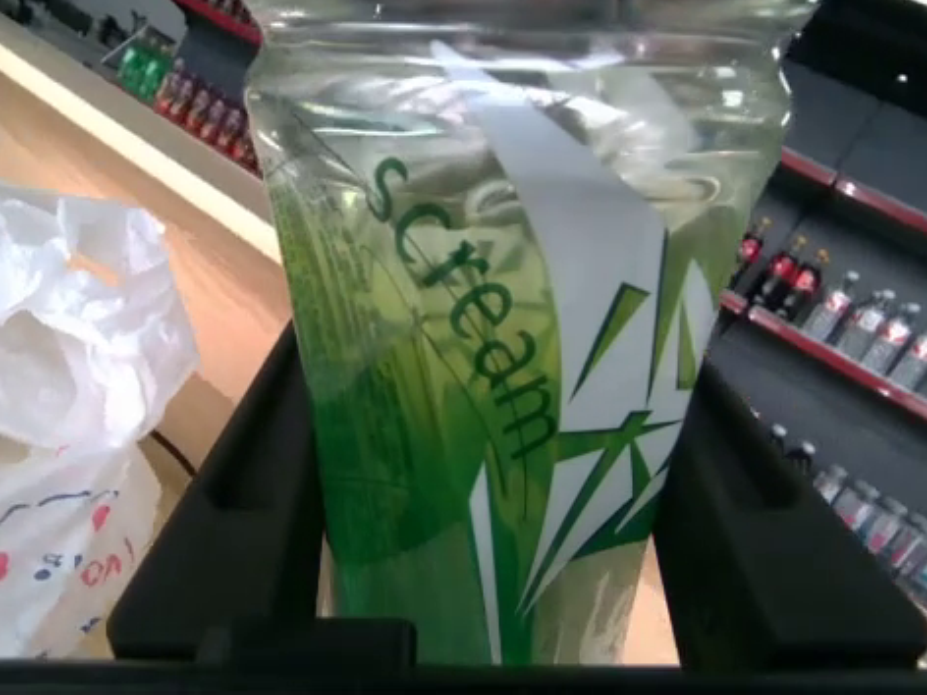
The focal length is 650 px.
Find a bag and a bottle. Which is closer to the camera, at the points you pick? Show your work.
Bag: at (0, 348), depth: about 30.3 cm
Bottle: at (882, 352), depth: about 169.3 cm
Comparison: 30.3 < 169.3
Closer: bag
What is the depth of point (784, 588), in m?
0.07
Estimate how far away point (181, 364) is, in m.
0.29
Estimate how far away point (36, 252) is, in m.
0.28
